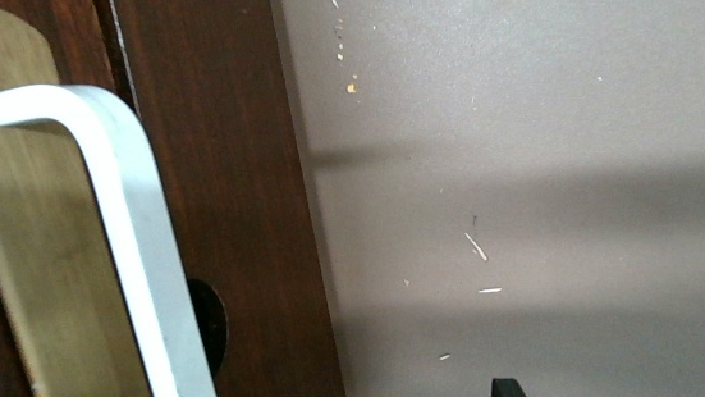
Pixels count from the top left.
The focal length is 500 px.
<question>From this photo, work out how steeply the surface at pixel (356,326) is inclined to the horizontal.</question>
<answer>0 deg.</answer>
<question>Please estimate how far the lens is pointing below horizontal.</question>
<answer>65 deg.</answer>
